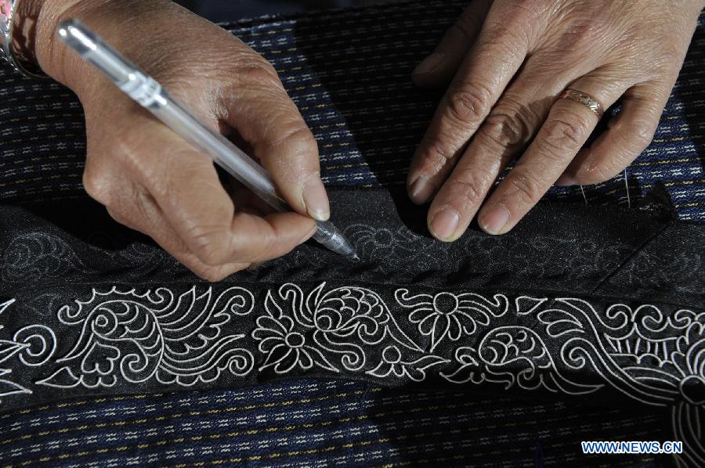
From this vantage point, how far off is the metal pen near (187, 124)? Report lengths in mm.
322 mm
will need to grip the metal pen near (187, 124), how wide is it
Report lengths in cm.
0.8 cm
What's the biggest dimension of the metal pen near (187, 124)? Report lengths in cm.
13.8 cm
